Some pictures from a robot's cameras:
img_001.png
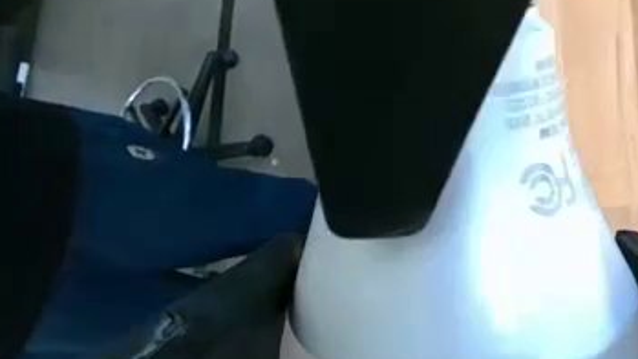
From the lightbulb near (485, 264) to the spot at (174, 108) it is 2050 mm.
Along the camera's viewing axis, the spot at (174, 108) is 2046 mm out.
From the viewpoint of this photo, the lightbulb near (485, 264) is 71 mm away.
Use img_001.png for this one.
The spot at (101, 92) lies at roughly 2712 mm from the camera.
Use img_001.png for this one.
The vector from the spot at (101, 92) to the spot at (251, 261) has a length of 2802 mm.
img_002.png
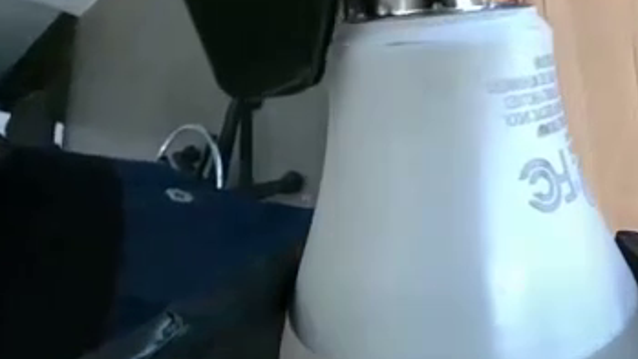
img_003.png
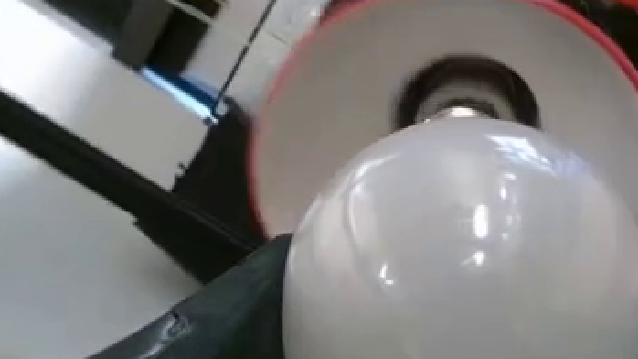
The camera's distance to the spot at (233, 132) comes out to 3201 mm.
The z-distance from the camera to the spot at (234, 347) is 73 mm.
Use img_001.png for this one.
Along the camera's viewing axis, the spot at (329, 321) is 79 mm out.
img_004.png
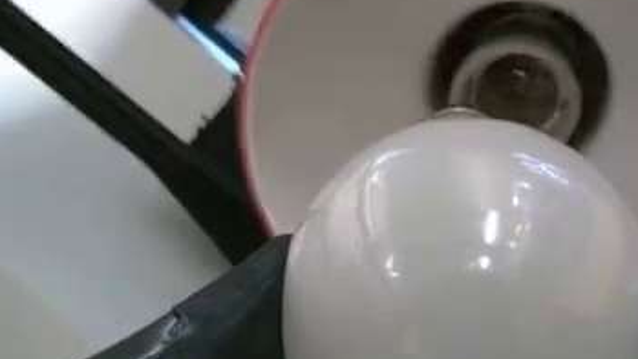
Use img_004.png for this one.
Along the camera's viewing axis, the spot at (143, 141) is 653 mm out.
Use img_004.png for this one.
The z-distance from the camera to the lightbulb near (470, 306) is 74 mm.
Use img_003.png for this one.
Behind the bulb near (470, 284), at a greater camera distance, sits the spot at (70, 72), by 3395 mm.
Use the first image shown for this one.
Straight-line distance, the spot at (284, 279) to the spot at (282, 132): 1723 mm.
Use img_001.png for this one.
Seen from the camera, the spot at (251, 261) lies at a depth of 95 mm.
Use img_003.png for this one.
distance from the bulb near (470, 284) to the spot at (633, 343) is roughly 24 mm
